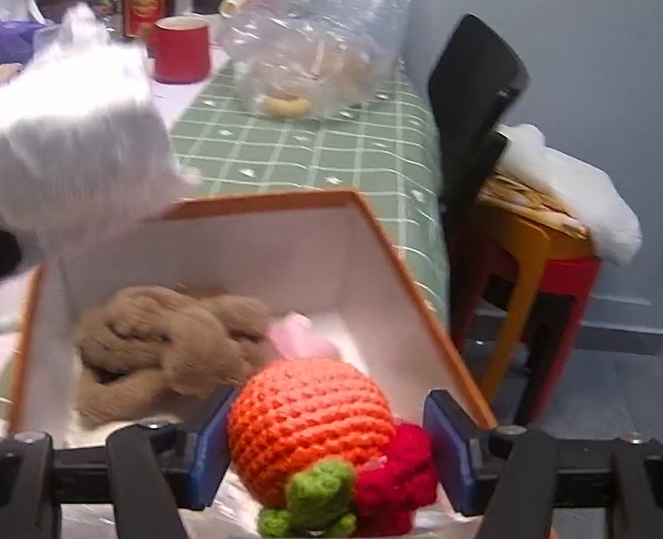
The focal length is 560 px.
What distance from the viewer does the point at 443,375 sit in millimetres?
290

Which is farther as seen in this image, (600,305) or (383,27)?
(600,305)

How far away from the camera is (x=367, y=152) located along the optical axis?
0.70 meters

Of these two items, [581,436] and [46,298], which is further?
[581,436]

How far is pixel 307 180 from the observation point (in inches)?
24.84

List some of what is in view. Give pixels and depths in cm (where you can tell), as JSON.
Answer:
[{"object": "green tablecloth", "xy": [343, 149], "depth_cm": 69.7}, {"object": "orange crochet ball", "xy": [309, 424], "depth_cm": 12.0}, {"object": "clear plastic bag", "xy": [324, 33]}, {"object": "box", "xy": [388, 254], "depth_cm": 35.8}]

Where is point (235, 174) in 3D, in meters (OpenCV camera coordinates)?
(-0.107, -0.106, 0.632)

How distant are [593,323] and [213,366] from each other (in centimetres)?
142.8

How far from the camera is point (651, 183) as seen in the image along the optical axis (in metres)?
1.21

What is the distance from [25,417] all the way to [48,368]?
0.06m

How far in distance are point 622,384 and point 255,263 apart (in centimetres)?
138.1

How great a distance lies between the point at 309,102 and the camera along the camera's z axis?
0.74 m

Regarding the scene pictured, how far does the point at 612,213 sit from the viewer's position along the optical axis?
940 millimetres

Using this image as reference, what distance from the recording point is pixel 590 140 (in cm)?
116.3

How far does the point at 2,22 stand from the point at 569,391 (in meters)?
1.56

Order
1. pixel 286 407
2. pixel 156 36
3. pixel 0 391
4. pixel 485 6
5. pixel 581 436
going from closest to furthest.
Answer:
pixel 286 407, pixel 0 391, pixel 156 36, pixel 485 6, pixel 581 436

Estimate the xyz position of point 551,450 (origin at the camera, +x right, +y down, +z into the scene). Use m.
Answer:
(0.038, 0.031, 0.091)

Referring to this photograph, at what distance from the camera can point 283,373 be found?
0.430 feet
